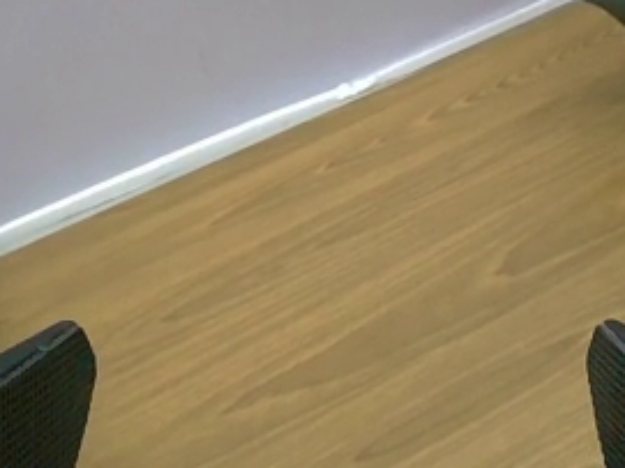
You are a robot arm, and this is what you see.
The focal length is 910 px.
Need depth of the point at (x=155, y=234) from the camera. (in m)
roughly 0.666m

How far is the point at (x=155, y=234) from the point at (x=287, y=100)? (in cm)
roughly 17.1cm

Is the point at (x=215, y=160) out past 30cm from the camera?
yes

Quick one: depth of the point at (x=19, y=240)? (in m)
roughly 0.693m

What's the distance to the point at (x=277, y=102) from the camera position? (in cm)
roughly 75.5cm

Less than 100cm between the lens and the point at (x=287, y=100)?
yes

